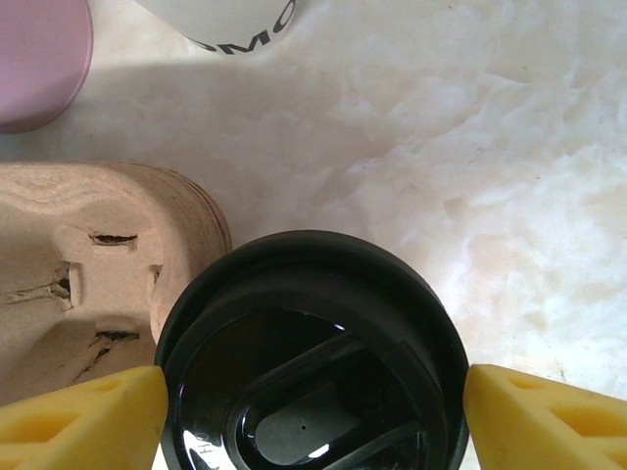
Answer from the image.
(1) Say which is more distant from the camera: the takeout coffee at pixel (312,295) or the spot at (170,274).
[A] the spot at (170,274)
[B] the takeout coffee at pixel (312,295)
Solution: A
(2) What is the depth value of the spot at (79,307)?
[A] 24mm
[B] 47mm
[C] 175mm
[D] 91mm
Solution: C
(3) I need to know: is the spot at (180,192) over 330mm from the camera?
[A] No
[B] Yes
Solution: A
